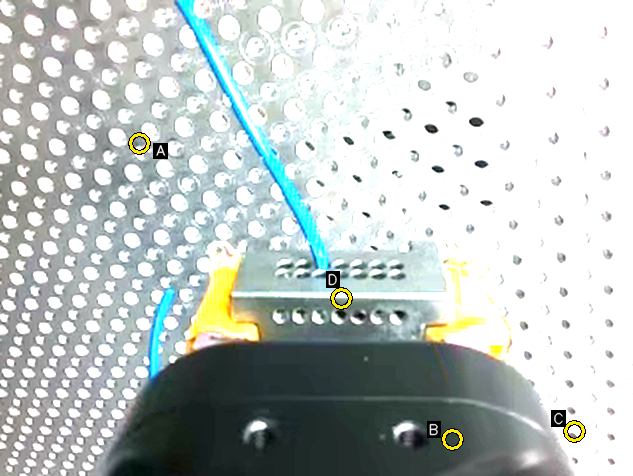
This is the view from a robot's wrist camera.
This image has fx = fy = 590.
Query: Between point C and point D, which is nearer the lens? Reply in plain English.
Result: Point D is nearer.
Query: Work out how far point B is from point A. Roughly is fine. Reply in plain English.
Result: 11 inches
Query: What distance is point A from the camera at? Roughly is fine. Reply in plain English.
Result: About 12 inches.
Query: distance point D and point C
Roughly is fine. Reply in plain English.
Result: Best guess: 11 inches.
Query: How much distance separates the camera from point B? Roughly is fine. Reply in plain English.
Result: Roughly 3 inches.
